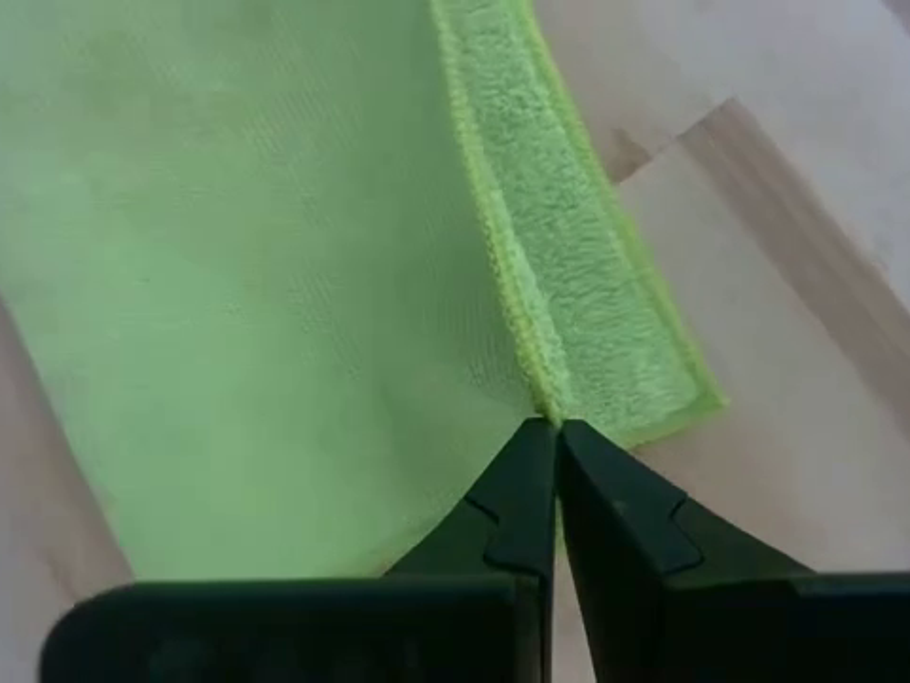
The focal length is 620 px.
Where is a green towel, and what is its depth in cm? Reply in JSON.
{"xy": [275, 183], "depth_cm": 16.5}
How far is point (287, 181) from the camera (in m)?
0.165
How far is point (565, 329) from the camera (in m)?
0.150
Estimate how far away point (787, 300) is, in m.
0.157
